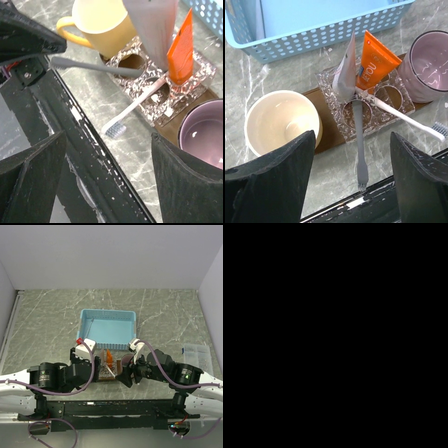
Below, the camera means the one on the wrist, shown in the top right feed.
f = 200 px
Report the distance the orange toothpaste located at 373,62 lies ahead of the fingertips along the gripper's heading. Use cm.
Around 10.6 centimeters forward.

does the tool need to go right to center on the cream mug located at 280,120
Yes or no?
no

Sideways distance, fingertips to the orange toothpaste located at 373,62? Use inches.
For the orange toothpaste located at 373,62: 0.8 inches right.

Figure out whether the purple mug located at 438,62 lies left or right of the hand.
Should be right.

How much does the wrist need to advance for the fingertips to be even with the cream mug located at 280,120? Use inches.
3.5 inches or so.

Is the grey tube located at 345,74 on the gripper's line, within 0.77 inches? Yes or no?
yes

